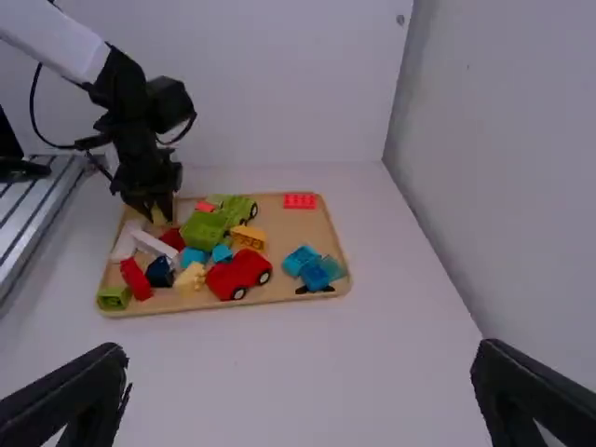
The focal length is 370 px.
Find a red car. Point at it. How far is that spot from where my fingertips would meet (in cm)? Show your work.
Where the fingertips would meet: at (301, 361), depth ≈ 9.5 cm
Red car: at (230, 279), depth ≈ 53.4 cm
Ahead = object depth - fingertip depth = 53.4 - 9.5 = 43.9 cm
Right of the fingertips ≈ -10.1 cm
Down from the fingertips ≈ 4.1 cm
Distance = √(ahead² + right² + down²) = √(43.9² + (-10.1)² + 4.1²) = 45.2 cm
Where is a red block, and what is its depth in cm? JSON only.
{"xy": [135, 279], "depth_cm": 51.9}
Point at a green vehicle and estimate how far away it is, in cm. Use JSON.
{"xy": [203, 230], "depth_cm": 59.9}
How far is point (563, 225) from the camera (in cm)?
40.7
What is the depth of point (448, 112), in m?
0.626
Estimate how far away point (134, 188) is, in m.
0.550
